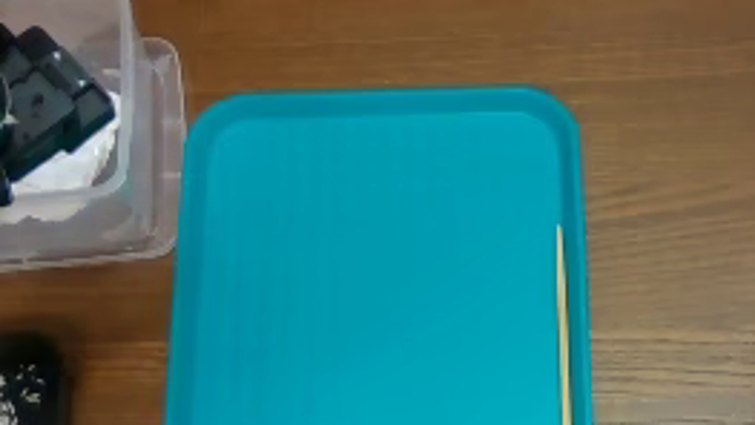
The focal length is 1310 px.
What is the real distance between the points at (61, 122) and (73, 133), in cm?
1.6
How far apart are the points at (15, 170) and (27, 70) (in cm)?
5.3
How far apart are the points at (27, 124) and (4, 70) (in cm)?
3.3
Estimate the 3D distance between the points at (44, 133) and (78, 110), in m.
0.033
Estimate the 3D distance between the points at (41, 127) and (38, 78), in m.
0.028
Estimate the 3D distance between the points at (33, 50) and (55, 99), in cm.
5.2
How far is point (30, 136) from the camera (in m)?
0.672
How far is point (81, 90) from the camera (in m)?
0.705
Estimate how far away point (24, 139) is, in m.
0.671
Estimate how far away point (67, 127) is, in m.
0.686
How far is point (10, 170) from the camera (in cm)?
67.6
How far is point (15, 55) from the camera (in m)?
0.682
